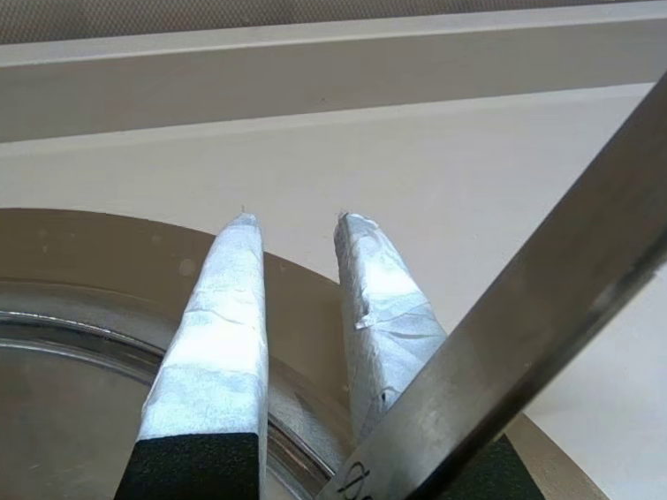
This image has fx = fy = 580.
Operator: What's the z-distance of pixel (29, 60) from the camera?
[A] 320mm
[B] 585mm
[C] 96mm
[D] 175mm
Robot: [D]
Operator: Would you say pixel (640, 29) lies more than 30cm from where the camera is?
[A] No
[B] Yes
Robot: [A]
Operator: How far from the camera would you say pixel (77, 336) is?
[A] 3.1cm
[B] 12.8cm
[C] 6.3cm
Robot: [B]
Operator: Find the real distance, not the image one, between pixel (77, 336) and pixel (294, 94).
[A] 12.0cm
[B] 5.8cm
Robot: [A]
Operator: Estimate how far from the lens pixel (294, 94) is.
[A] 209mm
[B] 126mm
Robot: [A]
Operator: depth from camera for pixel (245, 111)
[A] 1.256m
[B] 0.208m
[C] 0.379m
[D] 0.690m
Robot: [B]
